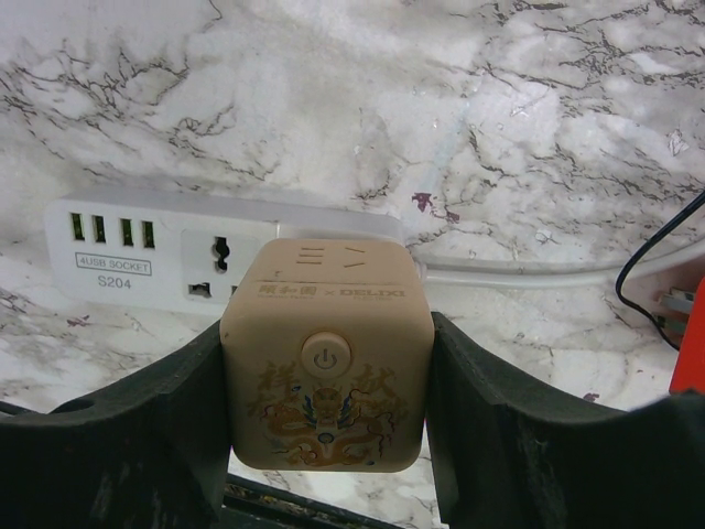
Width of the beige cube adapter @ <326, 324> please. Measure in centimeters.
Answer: 5 centimetres.
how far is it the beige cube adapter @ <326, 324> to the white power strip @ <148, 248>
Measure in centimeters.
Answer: 12 centimetres.
